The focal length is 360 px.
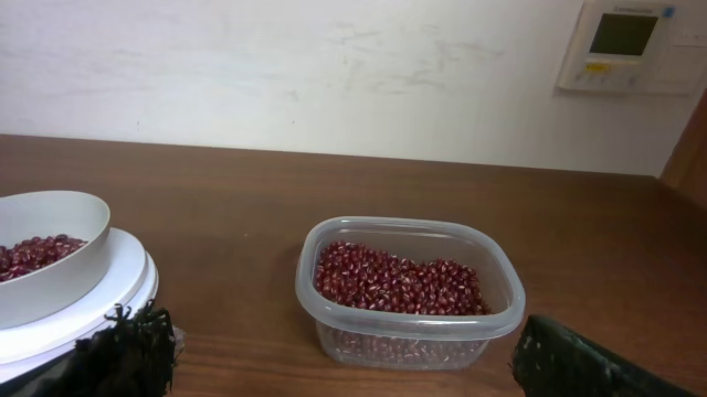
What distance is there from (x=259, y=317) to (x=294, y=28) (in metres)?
0.422

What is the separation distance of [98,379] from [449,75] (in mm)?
585

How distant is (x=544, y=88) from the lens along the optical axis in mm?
574

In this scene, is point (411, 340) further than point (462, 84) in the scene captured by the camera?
No

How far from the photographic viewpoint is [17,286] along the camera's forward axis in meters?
0.217

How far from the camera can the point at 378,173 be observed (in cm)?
57.5

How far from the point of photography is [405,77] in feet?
1.863

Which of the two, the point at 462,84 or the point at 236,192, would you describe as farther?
the point at 462,84

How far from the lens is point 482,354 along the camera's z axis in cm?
29.2

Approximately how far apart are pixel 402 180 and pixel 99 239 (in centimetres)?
40.6

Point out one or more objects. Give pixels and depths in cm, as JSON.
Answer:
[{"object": "white panel", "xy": [625, 44], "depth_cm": 53.0}]

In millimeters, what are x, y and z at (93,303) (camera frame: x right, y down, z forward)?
(-190, 78, 262)

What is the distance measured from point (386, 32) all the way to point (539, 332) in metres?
0.530

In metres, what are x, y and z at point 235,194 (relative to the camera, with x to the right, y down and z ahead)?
(-0.157, -0.005, 0.490)

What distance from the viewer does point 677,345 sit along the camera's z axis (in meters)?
0.312

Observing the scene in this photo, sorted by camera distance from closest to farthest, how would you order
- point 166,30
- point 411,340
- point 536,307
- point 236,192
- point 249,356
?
point 411,340 → point 249,356 → point 536,307 → point 236,192 → point 166,30

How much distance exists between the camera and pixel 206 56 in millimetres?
556

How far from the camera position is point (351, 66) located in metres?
0.561
